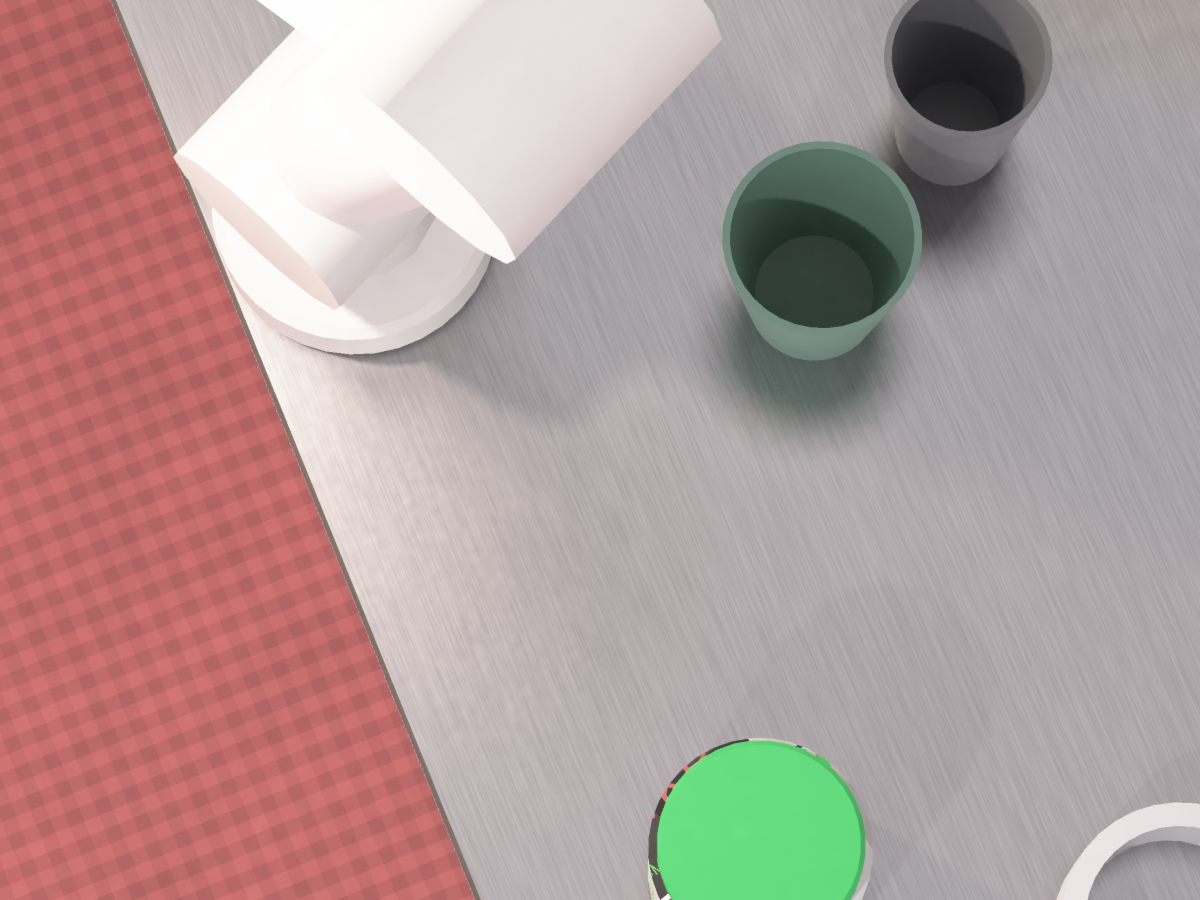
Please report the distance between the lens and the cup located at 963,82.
2.07 m

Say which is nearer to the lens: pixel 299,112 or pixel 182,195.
pixel 299,112

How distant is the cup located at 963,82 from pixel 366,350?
0.27 m

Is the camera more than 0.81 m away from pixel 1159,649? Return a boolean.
true

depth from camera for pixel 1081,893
1.96 m

